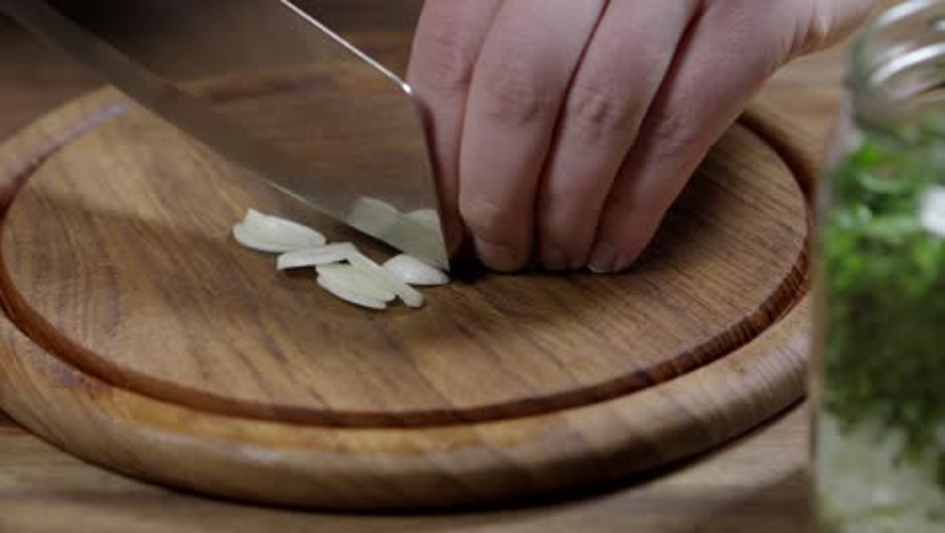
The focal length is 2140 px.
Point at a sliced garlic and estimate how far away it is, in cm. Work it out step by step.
Location: (275, 235)
Opposite edges: (235, 229), (324, 241)
Apparent size = sqrt((324 - 235)^2 + (241 - 229)^2) = 90 px
Real size: about 2.0 cm
Depth = focal length * real size / apparent size = 2140 * 2.0 / 90 = 47.6 cm
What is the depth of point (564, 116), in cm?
43.5
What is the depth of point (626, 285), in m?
0.456
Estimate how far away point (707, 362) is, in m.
0.431
